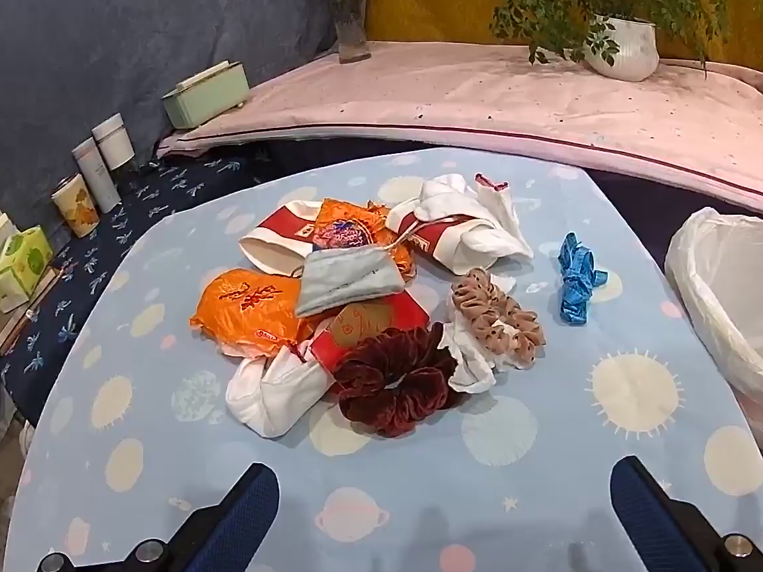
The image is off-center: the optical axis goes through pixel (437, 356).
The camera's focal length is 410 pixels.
Input: Can you work out the 3D position of the dark red scrunchie relative to the camera? Please use x right, y down, z forward and give the numbers in millimeters.
Output: (-32, 25, 251)
